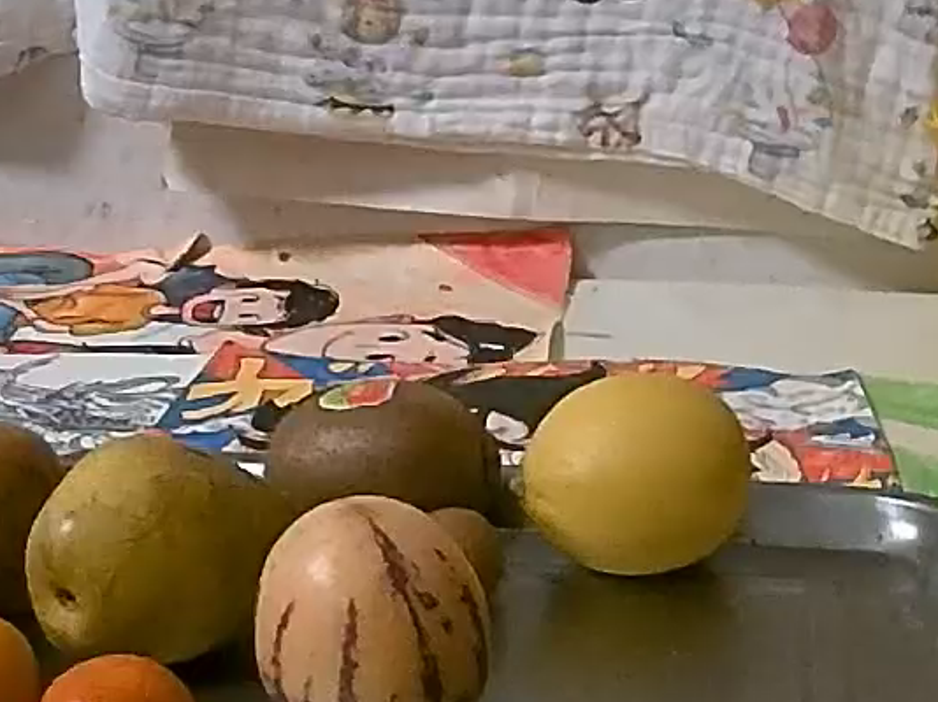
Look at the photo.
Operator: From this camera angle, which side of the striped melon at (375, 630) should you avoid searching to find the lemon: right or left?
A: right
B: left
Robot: B
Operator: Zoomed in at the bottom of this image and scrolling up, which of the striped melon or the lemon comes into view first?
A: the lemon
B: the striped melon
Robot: B
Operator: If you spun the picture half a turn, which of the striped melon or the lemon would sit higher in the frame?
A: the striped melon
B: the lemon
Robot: A
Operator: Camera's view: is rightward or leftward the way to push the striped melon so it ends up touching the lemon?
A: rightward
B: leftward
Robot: A
